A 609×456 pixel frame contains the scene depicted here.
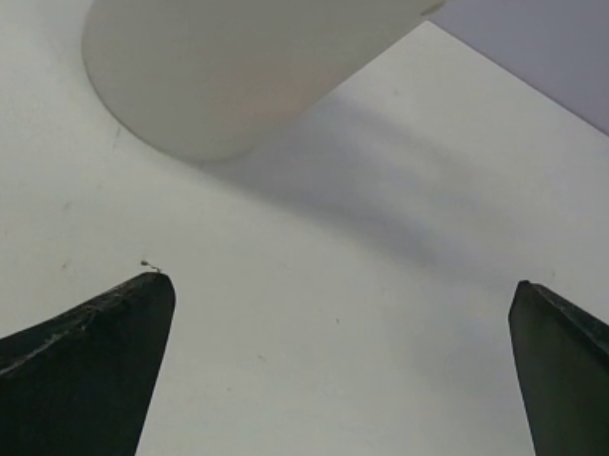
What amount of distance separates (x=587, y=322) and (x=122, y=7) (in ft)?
1.194

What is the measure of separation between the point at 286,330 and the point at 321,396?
5.5 cm

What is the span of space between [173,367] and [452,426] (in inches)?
9.99

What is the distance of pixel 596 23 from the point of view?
29.92 inches

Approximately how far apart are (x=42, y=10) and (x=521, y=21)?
0.563 meters

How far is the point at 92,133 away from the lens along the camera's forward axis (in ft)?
1.449

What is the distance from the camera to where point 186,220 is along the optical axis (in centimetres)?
45.8

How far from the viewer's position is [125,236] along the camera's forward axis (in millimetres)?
427

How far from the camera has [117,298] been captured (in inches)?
5.04

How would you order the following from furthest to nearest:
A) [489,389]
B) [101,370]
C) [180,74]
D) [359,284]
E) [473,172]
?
[473,172] > [489,389] > [359,284] > [180,74] > [101,370]

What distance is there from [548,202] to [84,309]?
2.424 feet

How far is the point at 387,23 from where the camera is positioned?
333 millimetres

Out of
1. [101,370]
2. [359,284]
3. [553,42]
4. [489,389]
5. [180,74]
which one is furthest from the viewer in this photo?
[553,42]

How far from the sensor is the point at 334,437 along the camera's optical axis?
0.457 metres

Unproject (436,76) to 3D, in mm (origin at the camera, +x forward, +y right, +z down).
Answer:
(726, 156, -179)

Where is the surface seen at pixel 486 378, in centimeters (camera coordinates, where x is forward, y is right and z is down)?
(57.7, 17.1, 14.1)

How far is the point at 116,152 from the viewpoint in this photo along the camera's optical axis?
0.446 meters

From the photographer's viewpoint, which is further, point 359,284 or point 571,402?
point 359,284

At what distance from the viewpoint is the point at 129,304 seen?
129 mm

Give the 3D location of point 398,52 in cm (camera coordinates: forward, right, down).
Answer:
(69.7, 10.6, -19.8)

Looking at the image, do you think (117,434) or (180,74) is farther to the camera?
(180,74)

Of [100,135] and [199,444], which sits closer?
[199,444]

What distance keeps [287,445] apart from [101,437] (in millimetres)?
336
